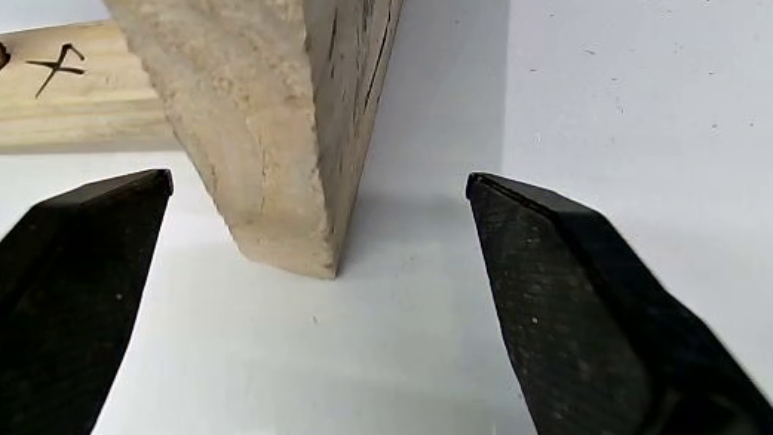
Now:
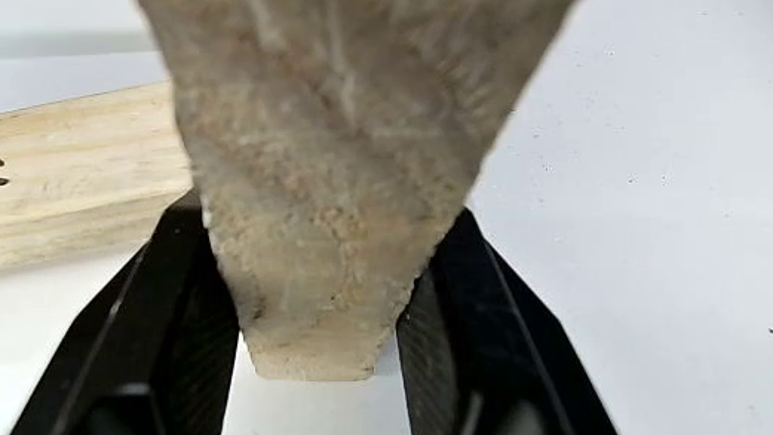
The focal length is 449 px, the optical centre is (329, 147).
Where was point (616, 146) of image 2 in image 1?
[725, 91]
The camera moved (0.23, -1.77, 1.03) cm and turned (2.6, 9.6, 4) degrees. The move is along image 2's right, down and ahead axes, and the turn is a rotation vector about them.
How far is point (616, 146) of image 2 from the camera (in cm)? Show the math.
Match in image 1: (725, 91)
Lens distortion: small
Without the rotation = (725, 91) rotated by (-2.6, -9.6, -4) degrees = (603, 95)
Shift in y = 95 - 146 = -51 px
Pixels from centre = 95 - 147 = -52 px
Depth = (focal length * move down - pixels from centre * move ahead) / shift = (449 * (-1.77) - (-52) * 1.03) / (-51) = (-794.73 - (-53.56)) / (-51) = -741.17 / (-51) = 14.5 cm
